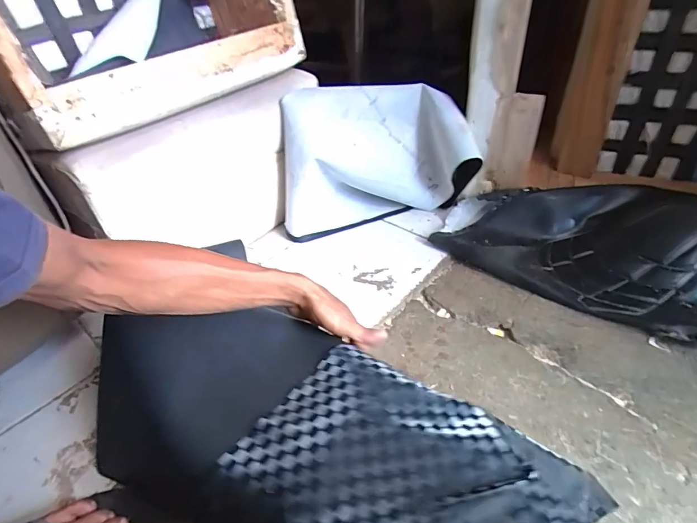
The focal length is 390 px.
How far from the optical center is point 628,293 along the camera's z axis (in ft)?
2.21

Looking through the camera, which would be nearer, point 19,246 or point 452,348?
point 19,246

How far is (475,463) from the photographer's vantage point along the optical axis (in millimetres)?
372

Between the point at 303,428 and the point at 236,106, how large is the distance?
595mm

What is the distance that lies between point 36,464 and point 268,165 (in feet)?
2.04

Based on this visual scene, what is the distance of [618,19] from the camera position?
79.0cm

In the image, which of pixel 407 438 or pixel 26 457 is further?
pixel 26 457

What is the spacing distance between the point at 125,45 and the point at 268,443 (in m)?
0.78

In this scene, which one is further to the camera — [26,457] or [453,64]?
[453,64]

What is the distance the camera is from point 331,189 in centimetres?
86.7

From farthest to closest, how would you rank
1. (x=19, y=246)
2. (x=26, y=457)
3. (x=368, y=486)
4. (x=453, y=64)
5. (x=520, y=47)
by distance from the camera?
(x=453, y=64), (x=520, y=47), (x=26, y=457), (x=368, y=486), (x=19, y=246)

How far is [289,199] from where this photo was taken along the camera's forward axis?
82.3 centimetres

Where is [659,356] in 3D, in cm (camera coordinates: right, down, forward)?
(46.4, 14.1, 58.1)

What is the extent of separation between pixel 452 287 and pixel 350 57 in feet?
2.52

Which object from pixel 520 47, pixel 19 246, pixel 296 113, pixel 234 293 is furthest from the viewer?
pixel 296 113

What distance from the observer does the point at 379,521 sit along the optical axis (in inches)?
13.20

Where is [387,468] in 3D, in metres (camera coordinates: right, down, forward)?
(0.037, 0.196, 0.373)

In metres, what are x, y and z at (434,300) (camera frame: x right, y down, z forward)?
(0.161, 0.073, 0.732)

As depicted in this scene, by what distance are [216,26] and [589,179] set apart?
92.9 cm

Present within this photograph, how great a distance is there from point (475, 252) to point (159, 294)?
1.899 ft

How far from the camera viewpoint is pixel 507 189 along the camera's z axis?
2.749 feet

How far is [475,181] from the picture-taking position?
846mm

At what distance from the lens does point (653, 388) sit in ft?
1.78
